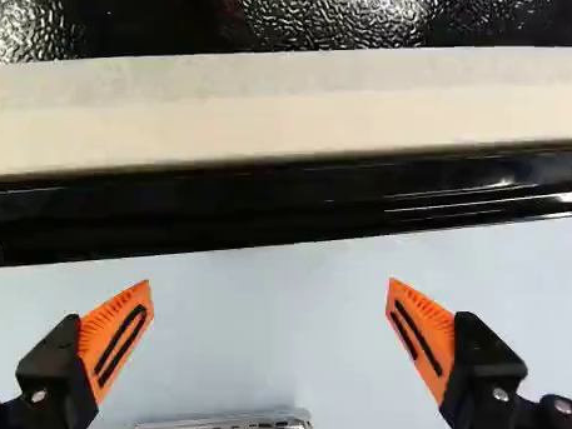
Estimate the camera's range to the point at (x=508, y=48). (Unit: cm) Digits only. 16.7
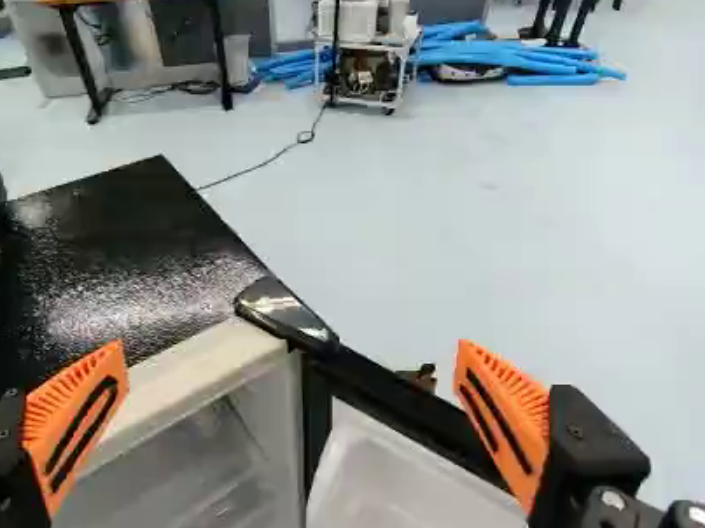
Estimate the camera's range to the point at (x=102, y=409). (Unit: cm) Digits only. 14.9
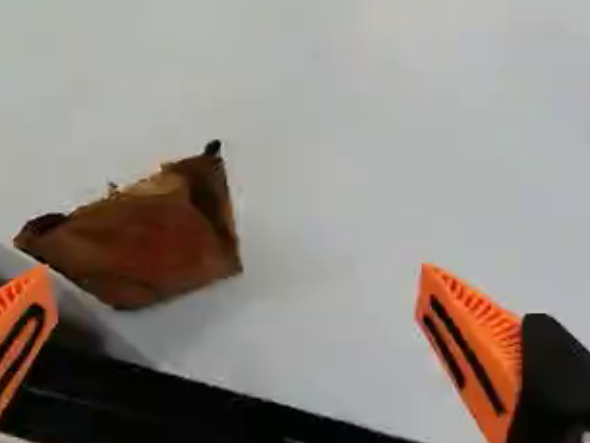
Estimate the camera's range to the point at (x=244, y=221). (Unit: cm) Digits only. 111.0
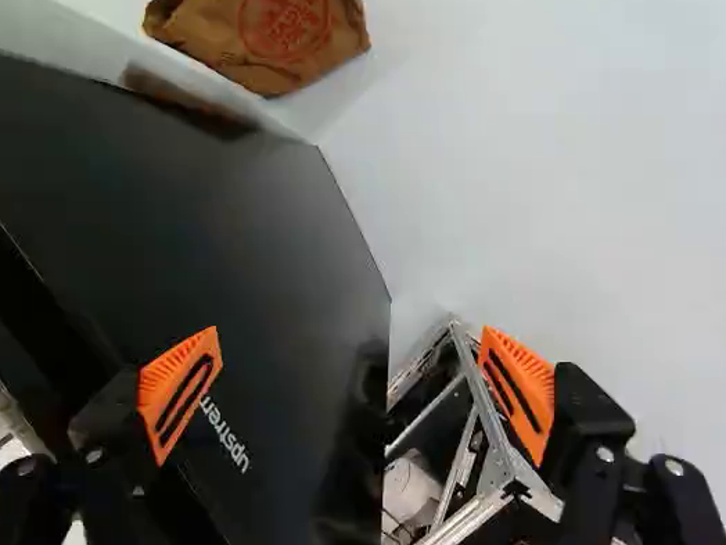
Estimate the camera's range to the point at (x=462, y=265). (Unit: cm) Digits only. 91.0
